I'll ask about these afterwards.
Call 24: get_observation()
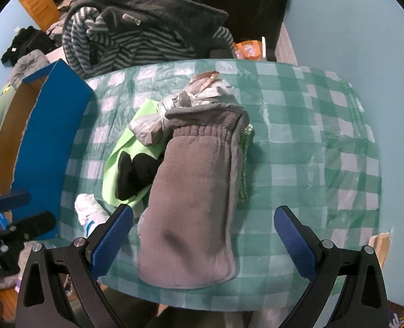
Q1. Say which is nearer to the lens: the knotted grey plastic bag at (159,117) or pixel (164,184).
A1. Pixel (164,184)

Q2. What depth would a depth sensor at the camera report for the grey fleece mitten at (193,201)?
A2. Roughly 142 mm

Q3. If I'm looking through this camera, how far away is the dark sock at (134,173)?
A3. Roughly 184 mm

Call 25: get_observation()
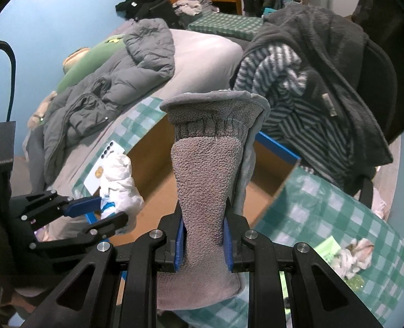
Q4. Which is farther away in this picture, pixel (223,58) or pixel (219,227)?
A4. Pixel (223,58)

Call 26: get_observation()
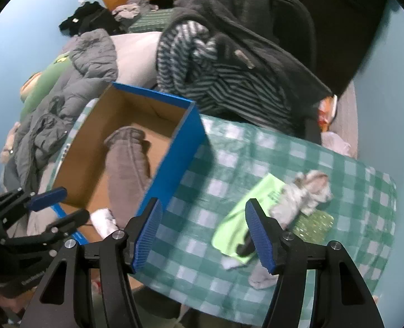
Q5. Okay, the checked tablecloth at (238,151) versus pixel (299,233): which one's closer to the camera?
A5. Pixel (299,233)

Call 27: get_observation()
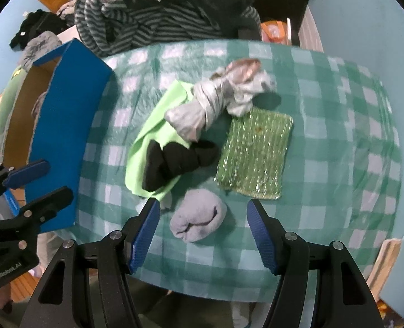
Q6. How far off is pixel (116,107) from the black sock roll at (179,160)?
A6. Roughly 161 mm

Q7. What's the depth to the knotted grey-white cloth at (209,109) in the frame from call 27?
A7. Roughly 175 mm

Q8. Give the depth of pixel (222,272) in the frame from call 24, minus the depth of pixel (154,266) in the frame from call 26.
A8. -122 mm

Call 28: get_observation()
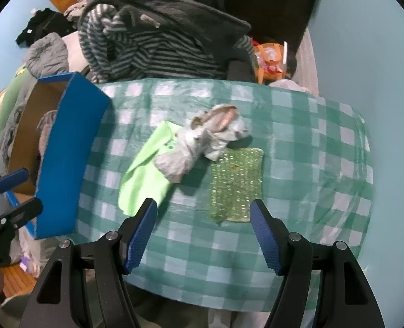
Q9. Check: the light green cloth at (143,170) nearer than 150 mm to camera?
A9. No

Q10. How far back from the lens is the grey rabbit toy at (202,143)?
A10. Roughly 229 mm

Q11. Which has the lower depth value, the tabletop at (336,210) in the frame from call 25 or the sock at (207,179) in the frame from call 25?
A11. The sock

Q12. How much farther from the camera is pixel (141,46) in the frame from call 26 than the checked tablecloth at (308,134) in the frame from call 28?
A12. 690 mm

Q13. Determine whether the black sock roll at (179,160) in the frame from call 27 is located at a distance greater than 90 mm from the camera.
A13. Yes

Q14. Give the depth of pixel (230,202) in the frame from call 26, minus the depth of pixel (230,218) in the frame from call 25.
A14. 211 mm

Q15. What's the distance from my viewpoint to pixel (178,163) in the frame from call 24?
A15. Roughly 146 mm

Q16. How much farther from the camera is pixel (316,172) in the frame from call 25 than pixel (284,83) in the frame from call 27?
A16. 266 mm

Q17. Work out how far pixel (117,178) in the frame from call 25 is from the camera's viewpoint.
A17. Roughly 172 mm

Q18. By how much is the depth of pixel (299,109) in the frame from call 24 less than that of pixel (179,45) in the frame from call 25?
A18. 804 mm

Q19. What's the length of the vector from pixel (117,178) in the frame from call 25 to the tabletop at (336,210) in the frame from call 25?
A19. Roughly 375 mm

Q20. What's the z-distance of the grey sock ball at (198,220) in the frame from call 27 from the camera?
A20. Roughly 165 mm

